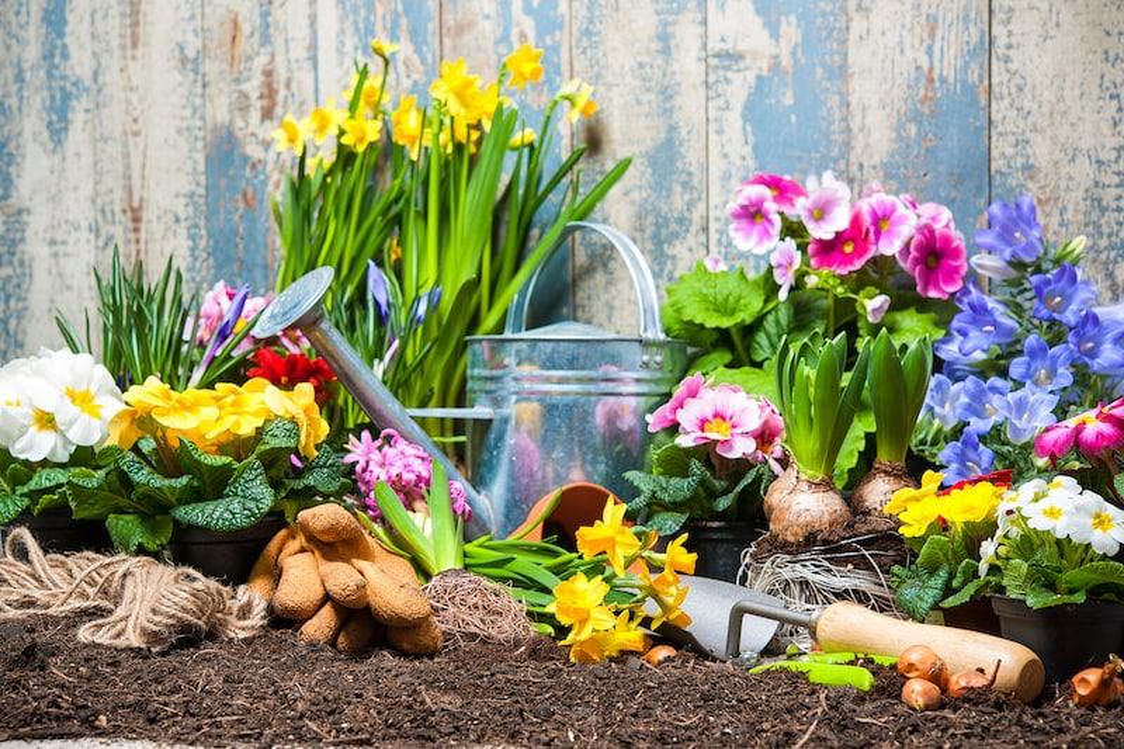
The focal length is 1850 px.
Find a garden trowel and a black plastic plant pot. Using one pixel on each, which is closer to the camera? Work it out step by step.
Garden trowel: pixel (846, 631), depth ≈ 104.4 cm
Black plastic plant pot: pixel (222, 548), depth ≈ 116.4 cm
Depths: 104.4 < 116.4
Closer to the camera: garden trowel
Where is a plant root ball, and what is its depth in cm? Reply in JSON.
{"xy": [476, 610], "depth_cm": 111.9}
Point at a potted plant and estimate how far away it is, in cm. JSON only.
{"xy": [208, 470], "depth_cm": 115.1}
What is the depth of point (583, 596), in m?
1.047
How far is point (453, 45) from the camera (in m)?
1.500
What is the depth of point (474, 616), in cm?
111.4
